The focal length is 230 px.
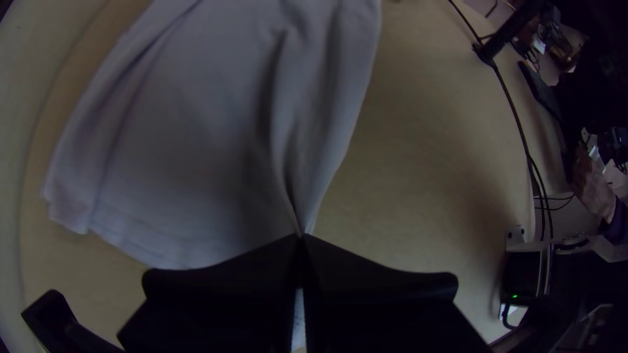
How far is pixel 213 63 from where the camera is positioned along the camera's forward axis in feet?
0.61

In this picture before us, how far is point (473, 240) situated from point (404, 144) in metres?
0.12

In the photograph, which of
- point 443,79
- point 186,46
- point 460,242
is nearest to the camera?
point 460,242

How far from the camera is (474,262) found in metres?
0.16

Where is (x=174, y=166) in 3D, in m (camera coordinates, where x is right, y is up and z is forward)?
(-0.099, 0.010, 0.160)

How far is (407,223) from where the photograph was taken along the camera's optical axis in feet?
0.54

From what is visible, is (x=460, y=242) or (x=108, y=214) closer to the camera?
(x=108, y=214)

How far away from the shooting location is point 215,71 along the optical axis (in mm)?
185

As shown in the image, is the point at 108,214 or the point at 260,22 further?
the point at 260,22

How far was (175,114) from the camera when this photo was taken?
0.17 metres

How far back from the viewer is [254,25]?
0.20 meters

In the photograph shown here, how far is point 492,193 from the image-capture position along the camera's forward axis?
182 millimetres

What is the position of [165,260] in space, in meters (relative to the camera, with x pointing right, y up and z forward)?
(-0.102, -0.062, 0.142)

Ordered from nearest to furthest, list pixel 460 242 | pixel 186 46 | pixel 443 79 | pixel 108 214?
pixel 108 214 < pixel 460 242 < pixel 186 46 < pixel 443 79

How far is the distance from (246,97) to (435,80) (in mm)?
211

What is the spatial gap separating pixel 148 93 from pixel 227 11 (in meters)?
0.14

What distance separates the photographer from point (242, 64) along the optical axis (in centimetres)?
18.9

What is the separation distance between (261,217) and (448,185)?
0.17 meters

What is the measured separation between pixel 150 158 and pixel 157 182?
0.02 m

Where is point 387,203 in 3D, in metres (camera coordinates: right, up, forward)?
(0.069, -0.019, 0.169)

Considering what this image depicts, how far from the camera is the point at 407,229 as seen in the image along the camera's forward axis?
165 mm

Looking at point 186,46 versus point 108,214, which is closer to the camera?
point 108,214

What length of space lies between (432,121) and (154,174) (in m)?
0.26
